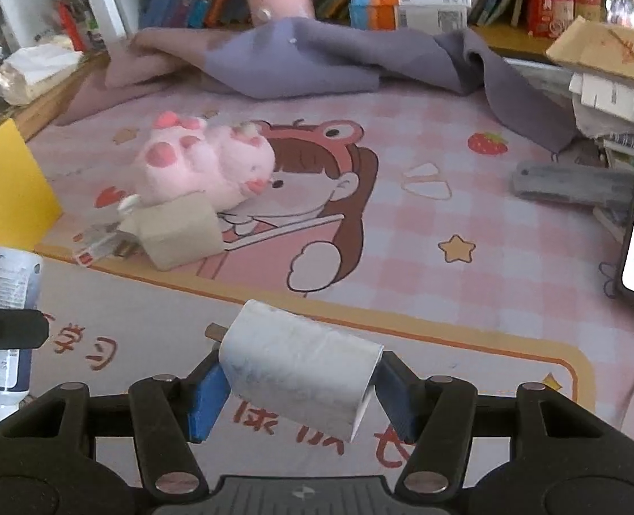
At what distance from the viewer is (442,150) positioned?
35.2cm

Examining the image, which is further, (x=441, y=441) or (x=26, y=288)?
(x=26, y=288)

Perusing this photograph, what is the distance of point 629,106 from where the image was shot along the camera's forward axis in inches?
9.57

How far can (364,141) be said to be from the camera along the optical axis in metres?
0.375

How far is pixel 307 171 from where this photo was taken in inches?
14.00

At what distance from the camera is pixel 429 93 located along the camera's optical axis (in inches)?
16.72

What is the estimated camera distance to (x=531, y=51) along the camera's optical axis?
40.9 cm

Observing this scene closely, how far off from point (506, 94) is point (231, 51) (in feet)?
0.991

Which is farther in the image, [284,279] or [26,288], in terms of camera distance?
[284,279]

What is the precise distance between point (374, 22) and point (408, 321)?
0.398 m

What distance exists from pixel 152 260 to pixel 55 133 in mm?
388

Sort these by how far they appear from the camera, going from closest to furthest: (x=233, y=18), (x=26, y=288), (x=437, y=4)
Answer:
(x=26, y=288) → (x=437, y=4) → (x=233, y=18)

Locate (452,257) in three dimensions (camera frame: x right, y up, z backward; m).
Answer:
(0.090, 0.000, -0.272)

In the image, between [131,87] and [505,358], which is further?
[131,87]

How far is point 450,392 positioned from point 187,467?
57 mm

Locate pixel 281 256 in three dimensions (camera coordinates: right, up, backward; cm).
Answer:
(-2.4, 0.1, -29.4)

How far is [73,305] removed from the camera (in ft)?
0.946

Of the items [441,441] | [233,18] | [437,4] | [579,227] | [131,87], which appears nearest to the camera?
[441,441]

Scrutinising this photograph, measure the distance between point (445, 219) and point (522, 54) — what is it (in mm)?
281

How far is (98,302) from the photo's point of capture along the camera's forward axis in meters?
0.286

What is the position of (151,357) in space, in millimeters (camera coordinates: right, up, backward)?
(-105, -63, -249)

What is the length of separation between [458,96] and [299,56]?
178mm

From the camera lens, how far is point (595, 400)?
0.188 m
